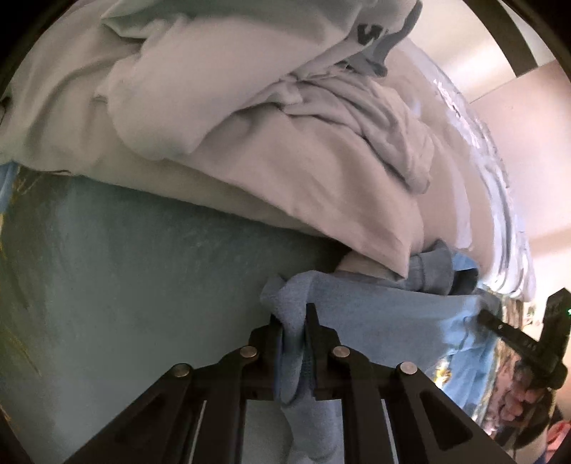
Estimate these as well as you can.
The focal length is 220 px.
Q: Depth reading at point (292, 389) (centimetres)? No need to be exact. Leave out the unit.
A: 10
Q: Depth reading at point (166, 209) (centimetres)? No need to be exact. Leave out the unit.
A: 11
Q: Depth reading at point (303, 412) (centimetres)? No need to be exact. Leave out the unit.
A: 10
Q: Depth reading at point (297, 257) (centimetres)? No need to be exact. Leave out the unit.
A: 13
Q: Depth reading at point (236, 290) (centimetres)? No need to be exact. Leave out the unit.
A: 12
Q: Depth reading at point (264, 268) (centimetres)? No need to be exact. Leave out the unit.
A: 13
